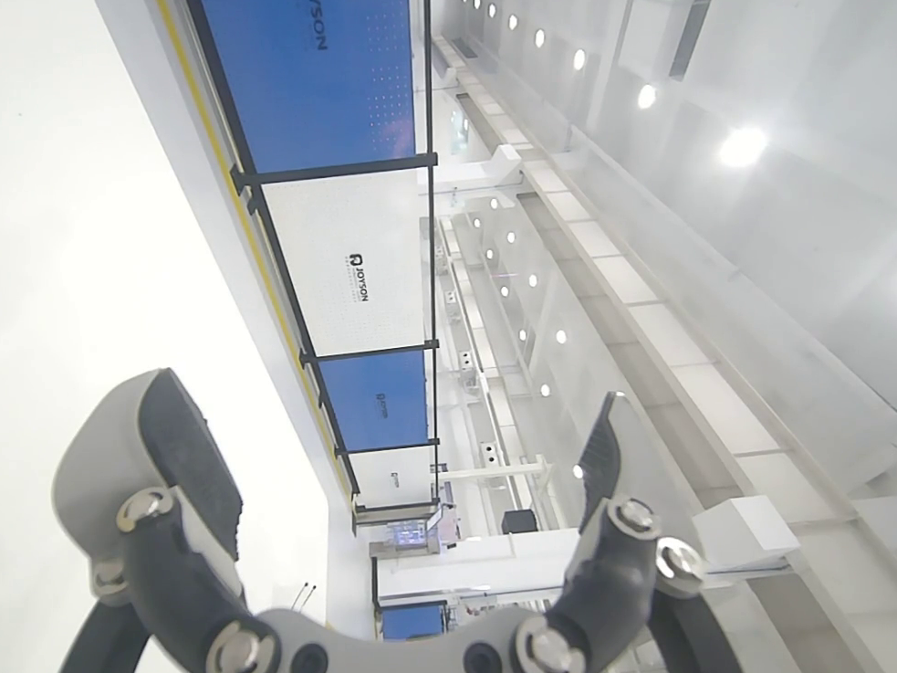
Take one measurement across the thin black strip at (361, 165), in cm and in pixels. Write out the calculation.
True size ≈ 101.1 cm
Edges: (238, 183), (437, 155)
Size in pixels = √((437 − 238)² + (183 − 155)²) = 201 px
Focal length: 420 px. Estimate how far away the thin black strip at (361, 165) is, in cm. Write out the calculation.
Depth = focal length × true size ÷ size in pixels = 420 × 101.1 ÷ 201 = 211.3 cm
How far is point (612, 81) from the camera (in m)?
3.75
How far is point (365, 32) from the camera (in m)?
1.83
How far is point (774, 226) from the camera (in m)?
2.56
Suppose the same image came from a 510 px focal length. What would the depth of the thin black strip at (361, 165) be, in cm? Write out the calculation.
Depth = focal length × true size ÷ size in pixels = 510 × 101.1 ÷ 201 = 256.5 cm
